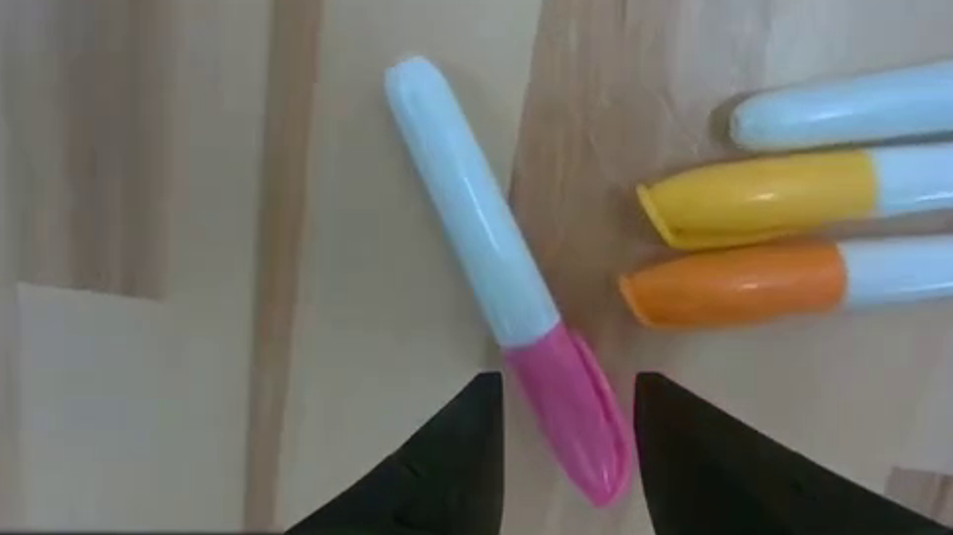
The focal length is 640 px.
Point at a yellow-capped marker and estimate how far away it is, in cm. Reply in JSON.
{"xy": [861, 186], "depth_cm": 10.6}
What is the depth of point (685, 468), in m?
0.082
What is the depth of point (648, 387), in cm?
10.0
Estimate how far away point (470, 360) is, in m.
0.125
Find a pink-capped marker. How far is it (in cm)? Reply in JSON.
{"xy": [506, 285], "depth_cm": 11.1}
